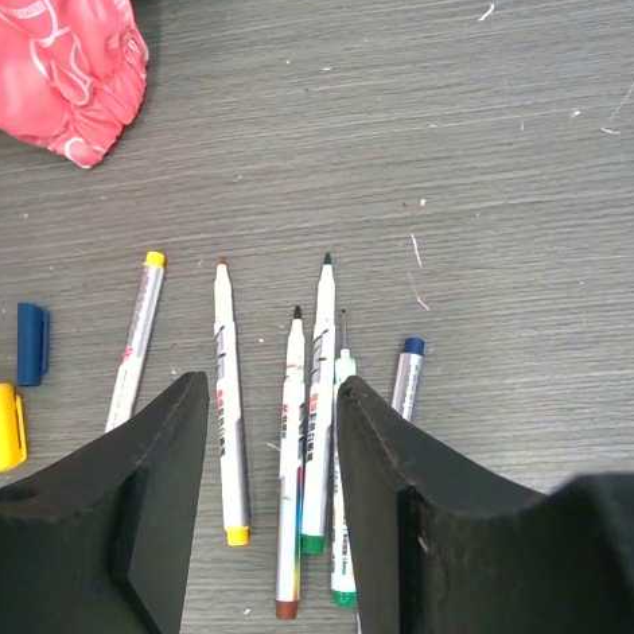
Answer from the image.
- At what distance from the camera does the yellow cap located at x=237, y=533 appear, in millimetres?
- 249 mm
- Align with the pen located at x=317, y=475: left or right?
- Right
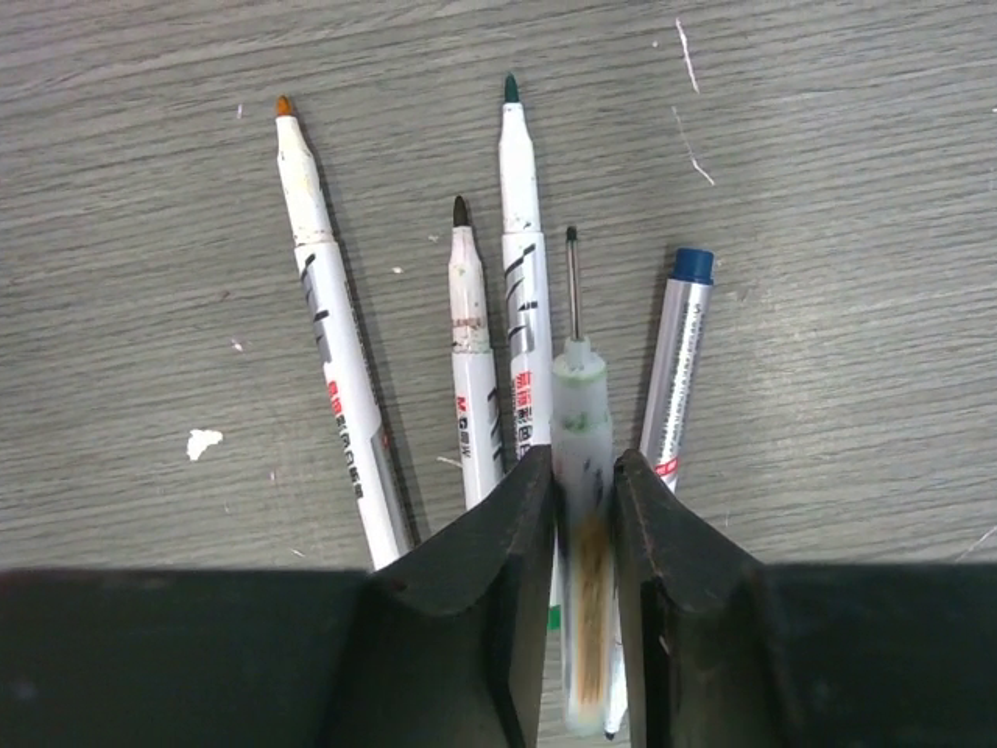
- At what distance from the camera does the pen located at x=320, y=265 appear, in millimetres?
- 154 mm
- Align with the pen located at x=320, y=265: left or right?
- Left
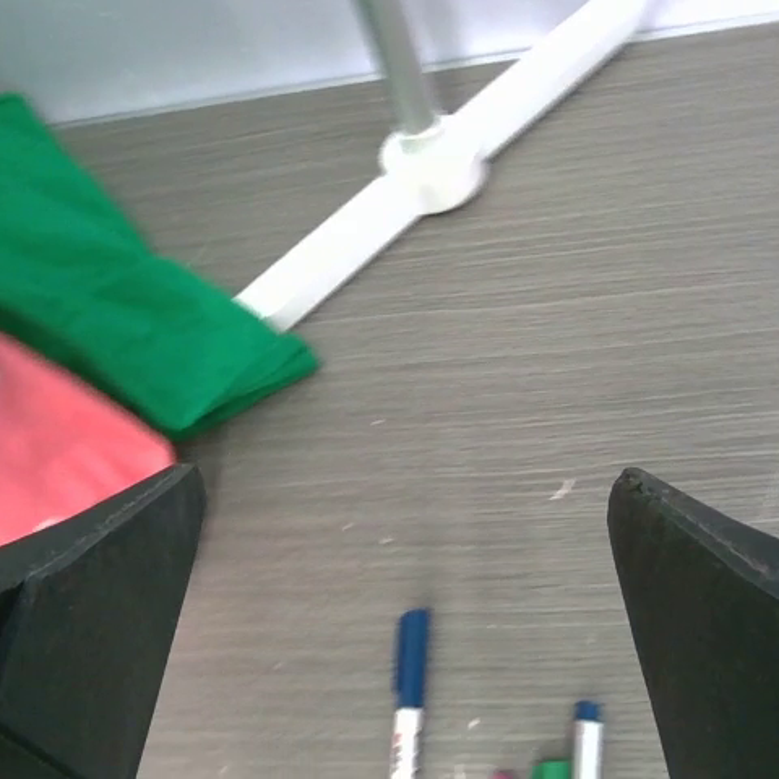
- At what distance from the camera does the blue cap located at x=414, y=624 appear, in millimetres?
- 309 mm
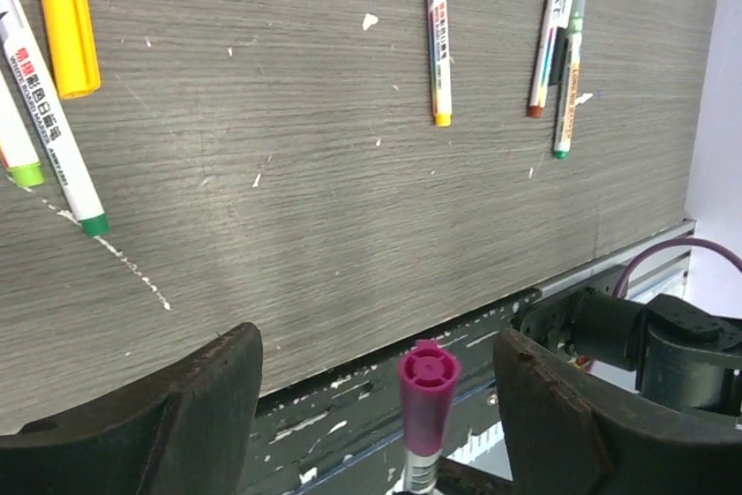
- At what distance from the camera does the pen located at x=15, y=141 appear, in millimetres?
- 168 mm
